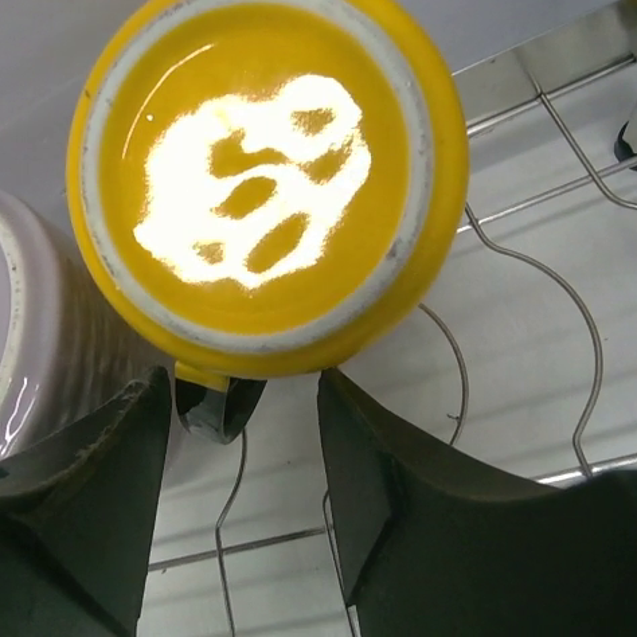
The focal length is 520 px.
Question: Can you tell me the distance from the gripper's fingers to the dish rack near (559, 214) (millimeters)?
Answer: roughly 154 mm

Question: what's the forward distance to the yellow cup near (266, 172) from the fingertips along the gripper's pointing direction
Report lengths in millimeters.
Answer: The yellow cup: 5 mm.

Question: Left/right offset of the yellow cup with respect to the end effector (millimeters)?
Answer: 5 mm right.

